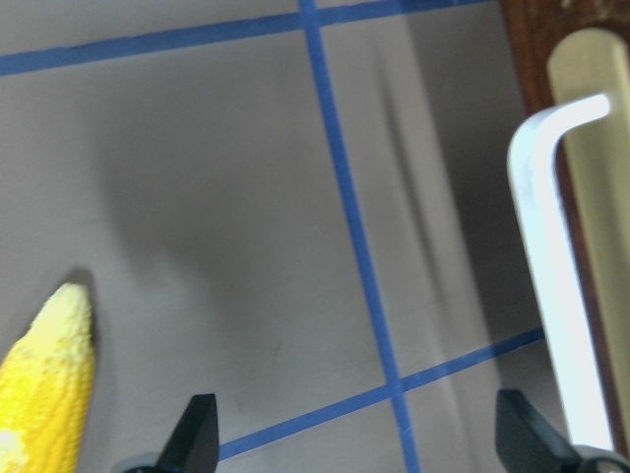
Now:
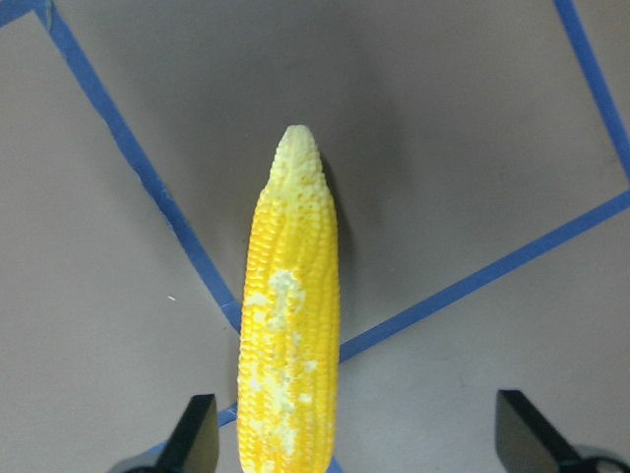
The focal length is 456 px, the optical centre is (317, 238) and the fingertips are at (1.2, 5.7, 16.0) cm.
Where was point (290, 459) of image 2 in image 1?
out of view
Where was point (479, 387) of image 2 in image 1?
out of view
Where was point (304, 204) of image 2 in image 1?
[51, 369]
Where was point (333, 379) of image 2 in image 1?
out of view
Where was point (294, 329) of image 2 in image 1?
out of view
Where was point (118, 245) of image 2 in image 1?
out of view
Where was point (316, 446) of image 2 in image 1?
out of view
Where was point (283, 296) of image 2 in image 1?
[2, 457]
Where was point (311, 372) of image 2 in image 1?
out of view
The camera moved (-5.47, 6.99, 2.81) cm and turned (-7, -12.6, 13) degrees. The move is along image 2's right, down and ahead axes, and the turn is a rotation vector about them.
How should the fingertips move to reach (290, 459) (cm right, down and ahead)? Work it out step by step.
Same point in image 1: out of view, so can't triangulate
Depth ≈ 22.2 cm
Right of the camera = (x − centre x) × depth / focal length = (290 − 317) × 22.2 / 456 = -1.3 cm
Down from the camera = (y − centre y) × depth / focal length = (459 − 238) × 22.2 / 456 = 10.8 cm
Offset = (right, down, depth) − fingertips = (-1.3, 10.8, 22.2) − (1.2, 5.7, 16.0) = (-2.5, 5.1, 6.2) cm
Between the fingers? no
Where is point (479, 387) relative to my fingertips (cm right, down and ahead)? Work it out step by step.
Same point in image 1: out of view, so can't triangulate
Depth ≈ 27.8 cm
Right of the camera = (x − centre x) × depth / focal length = (479 − 317) × 27.8 / 456 = 9.9 cm
Down from the camera = (y − centre y) × depth / focal length = (387 − 238) × 27.8 / 456 = 9.1 cm
Offset = (right, down, depth) − fingertips = (9.9, 9.1, 27.8) − (1.2, 5.7, 16.0) = (8.7, 3.4, 11.8) cm
Between the fingers? no
